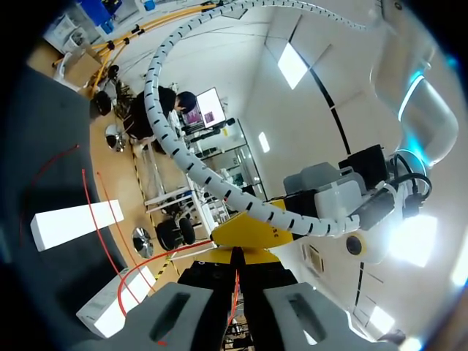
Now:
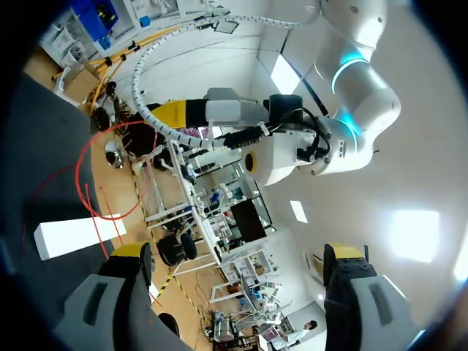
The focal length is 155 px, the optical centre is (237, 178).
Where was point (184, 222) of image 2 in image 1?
[184, 206]
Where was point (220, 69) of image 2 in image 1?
[226, 54]
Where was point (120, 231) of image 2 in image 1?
[117, 217]
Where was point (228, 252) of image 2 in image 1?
hidden
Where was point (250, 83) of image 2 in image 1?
[256, 70]
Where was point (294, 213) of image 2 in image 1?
hidden
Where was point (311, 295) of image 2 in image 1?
hidden
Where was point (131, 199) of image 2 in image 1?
[131, 183]
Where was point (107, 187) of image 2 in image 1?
[105, 172]
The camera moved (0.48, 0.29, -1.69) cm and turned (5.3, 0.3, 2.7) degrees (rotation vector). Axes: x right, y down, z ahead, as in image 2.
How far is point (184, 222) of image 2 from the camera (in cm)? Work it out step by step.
In image 1: (184, 206)
Lens distortion: small
Without the rotation = (184, 206) rotated by (-5.3, -0.3, -2.7) degrees = (184, 224)
Disparity in y = 224 - 222 = 2 px, too small to triangulate
Depth by eye: about 282.9 cm
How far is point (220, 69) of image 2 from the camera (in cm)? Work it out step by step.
In image 1: (226, 54)
Lens distortion: too large to triangulate
Depth by eye: about 241.7 cm
